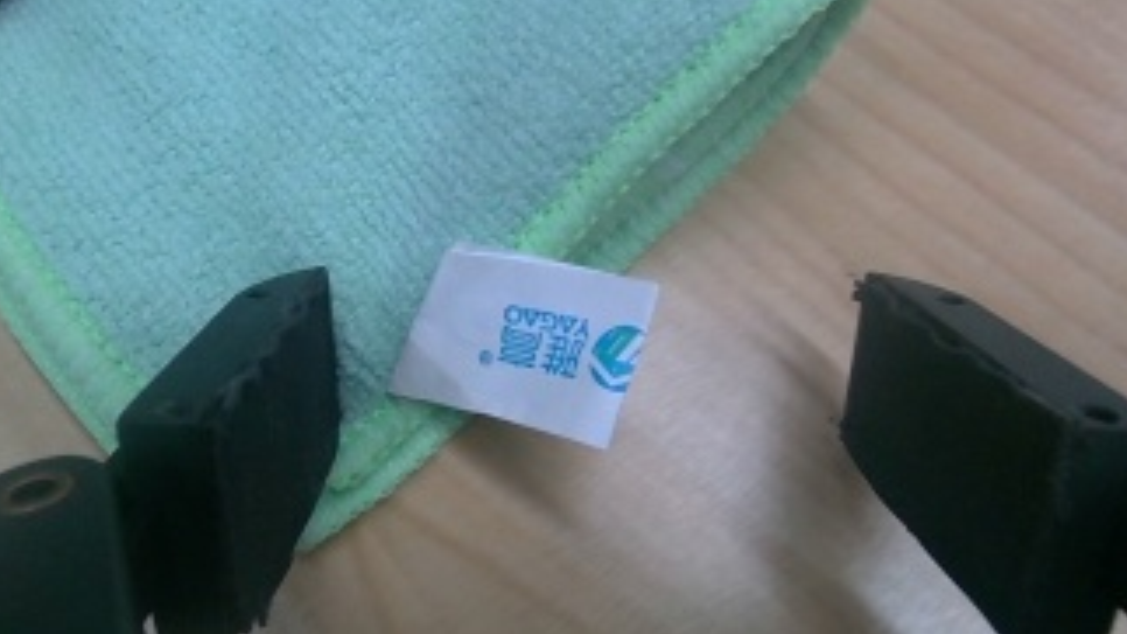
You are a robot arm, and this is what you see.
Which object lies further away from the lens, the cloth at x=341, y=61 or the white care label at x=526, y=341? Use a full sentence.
Comparing the cloth at x=341, y=61 with the white care label at x=526, y=341, the object at greater depth is the cloth.

